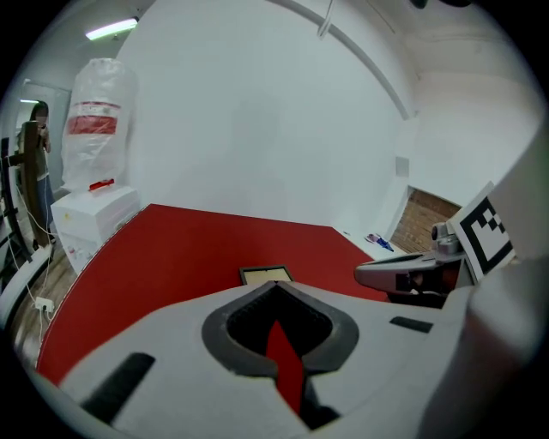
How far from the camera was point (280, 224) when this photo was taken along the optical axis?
2.458 ft

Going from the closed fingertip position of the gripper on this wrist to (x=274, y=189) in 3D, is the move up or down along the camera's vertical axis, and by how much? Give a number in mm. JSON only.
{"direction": "up", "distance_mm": 219}

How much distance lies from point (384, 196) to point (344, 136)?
0.788 m

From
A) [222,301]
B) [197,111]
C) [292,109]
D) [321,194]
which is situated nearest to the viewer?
[222,301]

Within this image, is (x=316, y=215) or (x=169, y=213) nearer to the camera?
(x=169, y=213)

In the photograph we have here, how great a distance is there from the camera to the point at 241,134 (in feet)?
1.752

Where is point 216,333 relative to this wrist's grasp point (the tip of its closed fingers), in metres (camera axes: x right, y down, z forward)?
(-0.033, -0.005, -0.068)

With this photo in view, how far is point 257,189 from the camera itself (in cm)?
67.5

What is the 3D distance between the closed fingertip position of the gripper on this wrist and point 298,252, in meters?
0.436

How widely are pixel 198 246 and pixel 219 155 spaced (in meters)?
0.418

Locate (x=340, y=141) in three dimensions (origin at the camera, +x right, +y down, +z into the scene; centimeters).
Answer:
(42.2, -50.4, 71.3)

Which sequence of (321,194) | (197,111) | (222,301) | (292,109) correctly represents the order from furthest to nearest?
(321,194)
(292,109)
(197,111)
(222,301)

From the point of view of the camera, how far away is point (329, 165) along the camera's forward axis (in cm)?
75.5

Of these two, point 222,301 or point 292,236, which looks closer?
point 222,301

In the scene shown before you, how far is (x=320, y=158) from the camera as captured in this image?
0.717 meters

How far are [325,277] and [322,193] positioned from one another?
0.569 m

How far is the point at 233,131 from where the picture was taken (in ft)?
1.697

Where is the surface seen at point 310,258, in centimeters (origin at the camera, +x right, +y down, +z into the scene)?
(15.0, 16.1, 51.3)

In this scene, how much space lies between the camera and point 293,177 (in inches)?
28.22

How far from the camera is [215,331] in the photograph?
0.042 m

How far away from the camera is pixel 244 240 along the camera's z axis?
49.8 cm

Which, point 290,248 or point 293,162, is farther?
point 293,162

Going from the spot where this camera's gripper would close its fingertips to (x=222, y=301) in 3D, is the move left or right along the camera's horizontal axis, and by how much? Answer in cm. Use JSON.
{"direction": "left", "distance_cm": 3.9}

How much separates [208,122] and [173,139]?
0.172m

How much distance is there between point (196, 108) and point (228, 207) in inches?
19.75

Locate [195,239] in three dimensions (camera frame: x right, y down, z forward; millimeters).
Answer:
(-274, 69, 404)

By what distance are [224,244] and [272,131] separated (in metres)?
0.571
